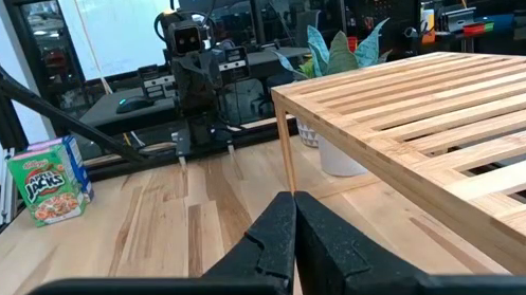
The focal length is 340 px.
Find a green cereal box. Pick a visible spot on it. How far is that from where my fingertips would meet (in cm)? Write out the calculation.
Where the fingertips would meet: at (297, 204), depth ≈ 10.9 cm
Green cereal box: at (49, 186), depth ≈ 57.0 cm
Ahead = object depth - fingertip depth = 57.0 - 10.9 = 46.1 cm
Right of the fingertips ≈ -37.0 cm
Down from the fingertips ≈ 5.0 cm
Distance = √(ahead² + right² + down²) = √(46.1² + (-37.0)² + 5.0²) = 59.3 cm
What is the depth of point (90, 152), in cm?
80.5
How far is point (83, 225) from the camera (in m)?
0.55
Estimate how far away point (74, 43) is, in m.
3.36
